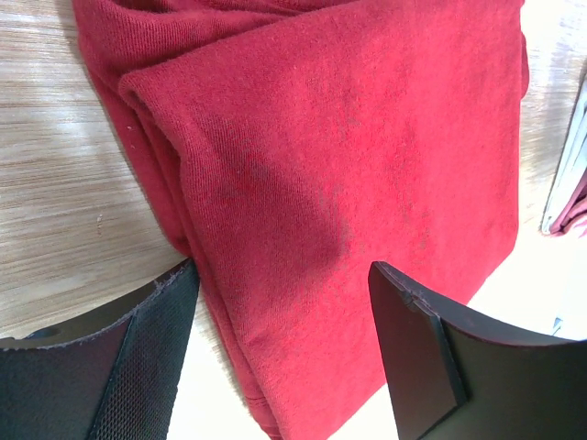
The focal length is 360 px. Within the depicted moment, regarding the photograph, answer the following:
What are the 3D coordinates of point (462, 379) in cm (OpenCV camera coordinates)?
(3.3, 3.1, 7.1)

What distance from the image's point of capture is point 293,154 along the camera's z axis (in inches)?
5.08

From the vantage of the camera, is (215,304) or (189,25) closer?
(189,25)

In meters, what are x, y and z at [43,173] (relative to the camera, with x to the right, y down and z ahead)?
(-0.078, -0.015, 0.111)

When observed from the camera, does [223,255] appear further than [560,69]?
No

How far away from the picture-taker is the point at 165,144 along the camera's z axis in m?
0.112

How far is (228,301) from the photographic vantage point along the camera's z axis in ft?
0.445

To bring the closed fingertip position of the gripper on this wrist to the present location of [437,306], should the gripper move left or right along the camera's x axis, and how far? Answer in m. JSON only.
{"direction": "right", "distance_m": 0.040}

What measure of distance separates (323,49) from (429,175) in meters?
0.098

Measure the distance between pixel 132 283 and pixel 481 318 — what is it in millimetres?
119

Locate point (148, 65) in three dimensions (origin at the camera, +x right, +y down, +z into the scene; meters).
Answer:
(-0.042, -0.045, 0.102)

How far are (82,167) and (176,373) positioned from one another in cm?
7.4

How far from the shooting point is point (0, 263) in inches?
4.33

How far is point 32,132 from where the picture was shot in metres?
0.106

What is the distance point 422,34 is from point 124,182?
144 millimetres

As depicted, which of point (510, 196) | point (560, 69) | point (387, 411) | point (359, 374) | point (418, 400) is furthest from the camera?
point (560, 69)

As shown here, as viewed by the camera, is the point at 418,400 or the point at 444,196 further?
the point at 444,196

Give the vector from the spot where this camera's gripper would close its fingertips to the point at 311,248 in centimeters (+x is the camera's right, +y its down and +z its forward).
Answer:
(1.0, -0.7, 0.1)

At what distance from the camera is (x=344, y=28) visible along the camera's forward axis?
0.443 feet

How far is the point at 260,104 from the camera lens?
0.113 m

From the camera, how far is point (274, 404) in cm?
16.4

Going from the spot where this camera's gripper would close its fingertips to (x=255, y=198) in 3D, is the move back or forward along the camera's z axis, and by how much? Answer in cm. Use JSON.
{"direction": "back", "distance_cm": 2.5}

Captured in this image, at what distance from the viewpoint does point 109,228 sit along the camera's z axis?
127 mm

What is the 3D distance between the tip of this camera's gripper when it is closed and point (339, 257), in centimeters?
2.7

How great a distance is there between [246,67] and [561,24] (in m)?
0.365

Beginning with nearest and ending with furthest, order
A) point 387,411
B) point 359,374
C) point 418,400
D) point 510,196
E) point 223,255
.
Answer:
point 418,400, point 223,255, point 359,374, point 510,196, point 387,411

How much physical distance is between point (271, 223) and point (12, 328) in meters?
0.092
